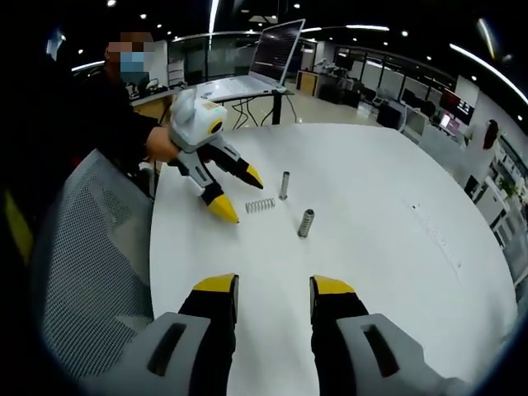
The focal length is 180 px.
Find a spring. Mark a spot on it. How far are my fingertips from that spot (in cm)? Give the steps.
Where the fingertips would meet: at (275, 282), depth ~ 12.5 cm
Spring: at (266, 204), depth ~ 32.7 cm
Forward = object depth - fingertip depth = 32.7 - 12.5 = 20.2 cm
Right of the fingertips ~ -1.1 cm
Down from the fingertips ~ -5.8 cm
Total distance = sqrt(forward**2 + right**2 + down**2) = sqrt(20.2**2 + (-1.1)**2 + (-5.8)**2) = 21.0 cm
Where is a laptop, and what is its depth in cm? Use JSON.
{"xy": [253, 86], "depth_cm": 47.1}
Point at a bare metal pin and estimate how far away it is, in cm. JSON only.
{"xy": [283, 194], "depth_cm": 33.0}
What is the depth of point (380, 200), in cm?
35.7
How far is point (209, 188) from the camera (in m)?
0.24
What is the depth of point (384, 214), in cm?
32.7
